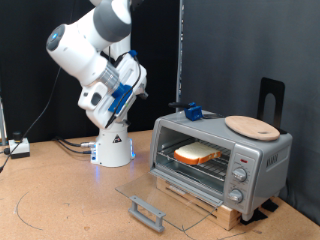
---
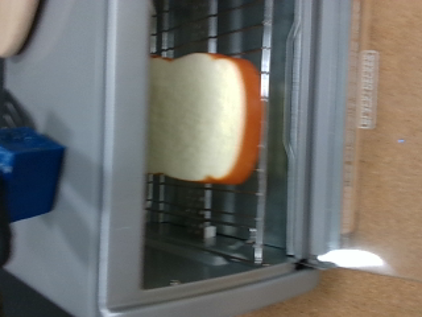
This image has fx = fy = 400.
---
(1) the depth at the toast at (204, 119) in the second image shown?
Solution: approx. 30.8 centimetres
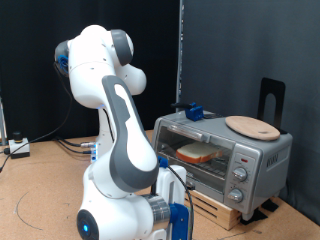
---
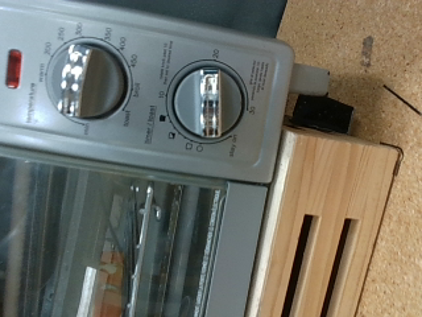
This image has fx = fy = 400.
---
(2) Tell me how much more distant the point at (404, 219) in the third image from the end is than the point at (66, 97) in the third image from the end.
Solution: approx. 8.2 centimetres
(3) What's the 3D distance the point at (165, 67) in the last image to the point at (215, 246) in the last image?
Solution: approx. 10.2 centimetres
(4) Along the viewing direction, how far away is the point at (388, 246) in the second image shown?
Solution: approx. 36.4 centimetres
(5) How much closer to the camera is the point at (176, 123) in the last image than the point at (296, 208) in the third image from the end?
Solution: 12.0 centimetres
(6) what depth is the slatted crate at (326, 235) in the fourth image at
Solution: approx. 23.2 centimetres
